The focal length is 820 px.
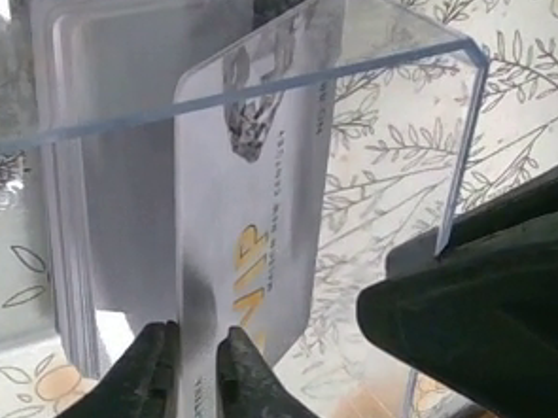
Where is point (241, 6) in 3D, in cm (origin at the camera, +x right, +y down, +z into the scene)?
(-0.7, -3.6, 14.5)

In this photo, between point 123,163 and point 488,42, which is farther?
point 488,42

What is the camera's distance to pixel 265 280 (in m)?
0.152

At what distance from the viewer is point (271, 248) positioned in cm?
14.8

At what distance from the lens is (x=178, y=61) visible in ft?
0.416

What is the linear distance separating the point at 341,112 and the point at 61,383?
101 millimetres

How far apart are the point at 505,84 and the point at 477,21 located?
0.086 ft

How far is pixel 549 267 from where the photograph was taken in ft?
0.397

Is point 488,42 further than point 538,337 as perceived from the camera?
Yes

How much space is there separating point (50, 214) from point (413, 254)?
0.079 m

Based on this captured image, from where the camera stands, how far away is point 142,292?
0.148 meters

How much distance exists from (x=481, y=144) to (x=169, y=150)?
0.456 feet

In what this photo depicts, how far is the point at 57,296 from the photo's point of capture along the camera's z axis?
19.0 centimetres

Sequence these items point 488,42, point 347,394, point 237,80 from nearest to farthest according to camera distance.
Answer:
1. point 237,80
2. point 488,42
3. point 347,394

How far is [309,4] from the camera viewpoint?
0.149 m

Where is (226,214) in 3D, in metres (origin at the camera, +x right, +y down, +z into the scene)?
(-0.009, 0.001, 0.135)

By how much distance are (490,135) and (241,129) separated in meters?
0.133

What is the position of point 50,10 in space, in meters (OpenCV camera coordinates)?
(-0.042, -0.036, 0.145)

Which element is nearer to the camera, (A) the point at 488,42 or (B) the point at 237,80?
(B) the point at 237,80

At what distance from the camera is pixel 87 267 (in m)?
0.167

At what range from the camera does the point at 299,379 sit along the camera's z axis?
259mm

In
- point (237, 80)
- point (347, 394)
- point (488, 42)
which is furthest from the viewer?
point (347, 394)
